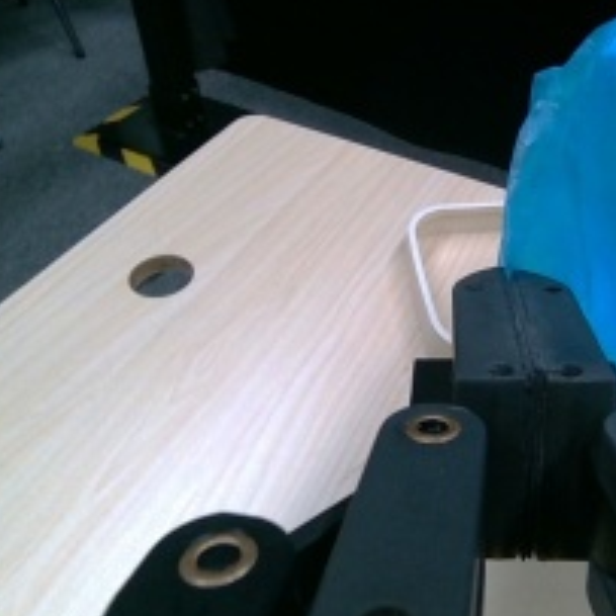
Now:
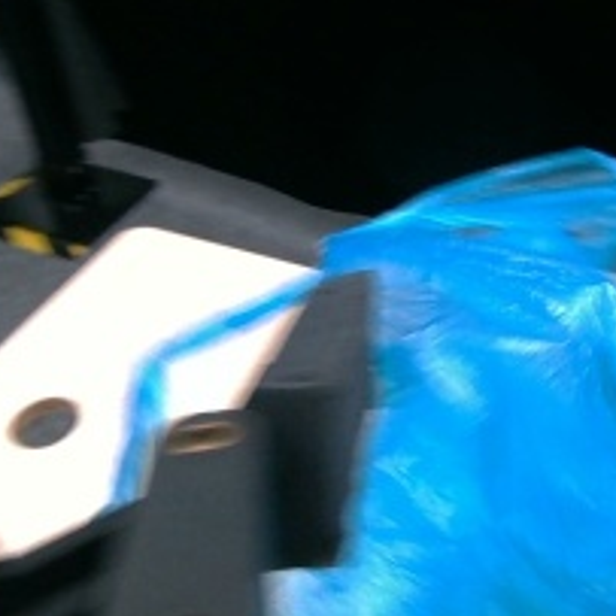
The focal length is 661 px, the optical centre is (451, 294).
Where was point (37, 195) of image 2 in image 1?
[148, 120]
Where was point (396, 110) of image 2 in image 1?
[502, 44]
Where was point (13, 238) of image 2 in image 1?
[125, 159]
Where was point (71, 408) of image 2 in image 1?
[184, 267]
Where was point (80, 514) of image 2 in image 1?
[187, 359]
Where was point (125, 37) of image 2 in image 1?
out of view
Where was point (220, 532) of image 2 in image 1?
on the gripper
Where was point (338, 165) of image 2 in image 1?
[438, 102]
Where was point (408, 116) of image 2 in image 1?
[514, 51]
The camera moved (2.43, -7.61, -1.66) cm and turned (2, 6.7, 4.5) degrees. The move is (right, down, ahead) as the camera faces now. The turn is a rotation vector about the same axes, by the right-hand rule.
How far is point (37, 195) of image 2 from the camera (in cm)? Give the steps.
Match in image 1: (148, 120)
Lens distortion: small
Without the rotation = (148, 120) rotated by (-2, -6.7, -4.5) degrees = (39, 163)
Disparity in y = 163 − 195 = -32 px
Pixels from centre = 163 − 294 = -131 px
Depth = (focal length × move down − pixels from centre × move ahead) / disparity = (661 × (-7.61) − (-131) × (-1.66)) / (-32) = (-5030.21 − 217.46) / (-32) = -5247.67 / (-32) = 164.0 cm
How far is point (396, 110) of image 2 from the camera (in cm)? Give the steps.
Match in image 1: (502, 44)
Lens distortion: small
Without the rotation = (502, 44) rotated by (-2, -6.7, -4.5) degrees = (406, 70)
Disparity in y = 70 − 110 = -40 px
Pixels from centre = 70 − 294 = -224 px
Depth = (focal length × move down − pixels from centre × move ahead) / disparity = (661 × (-7.61) − (-224) × (-1.66)) / (-40) = (-5030.21 − 371.84) / (-40) = -5402.05 / (-40) = 135.1 cm
